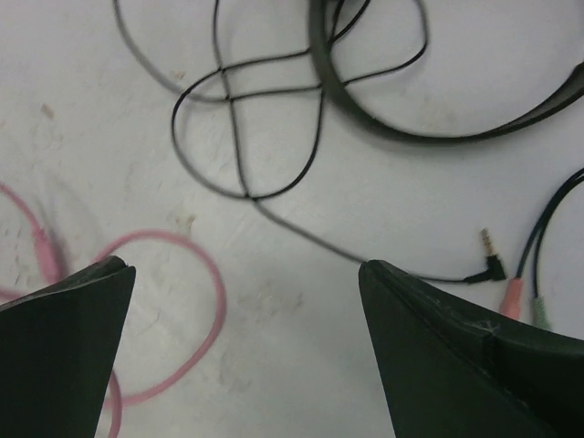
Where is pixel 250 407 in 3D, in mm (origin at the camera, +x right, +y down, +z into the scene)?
(-24, 108, 224)

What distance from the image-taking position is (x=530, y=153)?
0.762 feet

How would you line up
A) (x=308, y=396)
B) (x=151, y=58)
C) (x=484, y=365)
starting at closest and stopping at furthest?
(x=484, y=365) → (x=308, y=396) → (x=151, y=58)

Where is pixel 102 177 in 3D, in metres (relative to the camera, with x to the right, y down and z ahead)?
(-0.121, -0.027, 0.242)

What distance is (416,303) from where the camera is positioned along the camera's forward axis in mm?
105

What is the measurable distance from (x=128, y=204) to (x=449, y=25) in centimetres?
22.2

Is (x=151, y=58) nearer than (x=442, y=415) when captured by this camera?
No

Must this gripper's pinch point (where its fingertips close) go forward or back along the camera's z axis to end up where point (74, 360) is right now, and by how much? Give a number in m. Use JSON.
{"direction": "back", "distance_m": 0.050}

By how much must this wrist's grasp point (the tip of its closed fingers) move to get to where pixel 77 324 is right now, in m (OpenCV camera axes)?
(-0.039, 0.010, -0.049)

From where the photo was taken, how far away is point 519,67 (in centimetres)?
23.7

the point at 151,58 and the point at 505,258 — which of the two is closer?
the point at 505,258

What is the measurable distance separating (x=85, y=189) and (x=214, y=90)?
0.342 ft

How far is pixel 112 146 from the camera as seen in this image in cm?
24.4

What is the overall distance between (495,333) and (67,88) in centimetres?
27.6

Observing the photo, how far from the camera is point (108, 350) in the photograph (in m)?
0.122

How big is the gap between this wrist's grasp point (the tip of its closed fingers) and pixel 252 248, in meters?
0.085

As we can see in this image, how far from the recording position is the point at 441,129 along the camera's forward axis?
236 mm

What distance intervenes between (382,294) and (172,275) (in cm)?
14.5

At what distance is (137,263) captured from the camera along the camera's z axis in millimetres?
236

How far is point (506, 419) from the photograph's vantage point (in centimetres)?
7.1

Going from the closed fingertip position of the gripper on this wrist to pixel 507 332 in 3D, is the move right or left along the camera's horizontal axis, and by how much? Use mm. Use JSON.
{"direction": "right", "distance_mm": 60}

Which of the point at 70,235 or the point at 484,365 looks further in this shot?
the point at 70,235

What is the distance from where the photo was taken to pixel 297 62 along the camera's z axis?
24.4 cm

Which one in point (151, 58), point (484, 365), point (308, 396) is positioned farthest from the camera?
point (151, 58)

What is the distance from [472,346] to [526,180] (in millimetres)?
183

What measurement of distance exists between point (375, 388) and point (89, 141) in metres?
0.229

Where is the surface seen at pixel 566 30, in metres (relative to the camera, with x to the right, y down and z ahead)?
(0.154, -0.107, 0.238)
